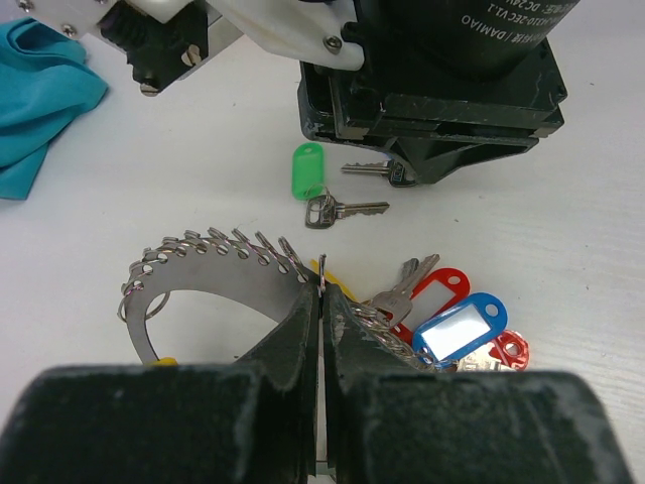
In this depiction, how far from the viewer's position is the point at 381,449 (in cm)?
3.0

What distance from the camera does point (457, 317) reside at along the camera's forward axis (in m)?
0.184

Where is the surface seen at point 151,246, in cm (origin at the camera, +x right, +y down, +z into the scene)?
(-12.2, 0.4, 26.9)

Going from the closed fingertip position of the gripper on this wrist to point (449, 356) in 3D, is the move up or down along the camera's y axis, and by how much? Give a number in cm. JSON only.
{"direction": "down", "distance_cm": 3.2}

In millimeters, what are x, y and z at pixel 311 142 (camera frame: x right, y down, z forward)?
(-12, -69, 275)

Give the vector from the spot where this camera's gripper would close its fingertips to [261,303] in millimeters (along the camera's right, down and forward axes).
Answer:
(-24, 5, 7)

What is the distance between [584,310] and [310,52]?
0.168 metres

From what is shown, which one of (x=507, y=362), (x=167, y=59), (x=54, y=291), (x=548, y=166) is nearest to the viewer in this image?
(x=167, y=59)

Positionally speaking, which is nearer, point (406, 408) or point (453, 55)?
point (406, 408)

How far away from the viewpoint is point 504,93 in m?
0.128

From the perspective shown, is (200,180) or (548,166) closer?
(548,166)

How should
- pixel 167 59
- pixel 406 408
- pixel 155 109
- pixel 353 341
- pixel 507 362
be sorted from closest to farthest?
1. pixel 406 408
2. pixel 353 341
3. pixel 167 59
4. pixel 507 362
5. pixel 155 109

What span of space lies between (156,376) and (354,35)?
4.41 inches

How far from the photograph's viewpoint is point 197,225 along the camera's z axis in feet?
0.880

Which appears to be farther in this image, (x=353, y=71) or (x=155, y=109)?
(x=155, y=109)

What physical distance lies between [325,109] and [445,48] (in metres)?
0.040

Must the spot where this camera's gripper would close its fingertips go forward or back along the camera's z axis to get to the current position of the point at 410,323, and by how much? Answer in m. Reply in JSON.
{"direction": "forward", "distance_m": 0.047}

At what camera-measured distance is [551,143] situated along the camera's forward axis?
0.230 m

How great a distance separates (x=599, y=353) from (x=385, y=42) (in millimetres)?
160

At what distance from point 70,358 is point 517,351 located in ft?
0.841

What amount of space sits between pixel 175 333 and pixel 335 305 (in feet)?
0.493

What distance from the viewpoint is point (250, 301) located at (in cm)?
15.7

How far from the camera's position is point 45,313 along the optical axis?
265mm

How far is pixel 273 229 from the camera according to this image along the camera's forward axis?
250 millimetres

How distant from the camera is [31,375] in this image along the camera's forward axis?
0.243 m

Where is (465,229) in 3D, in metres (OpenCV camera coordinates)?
(0.075, -0.006, 0.217)

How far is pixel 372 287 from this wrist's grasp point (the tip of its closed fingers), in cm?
7.1
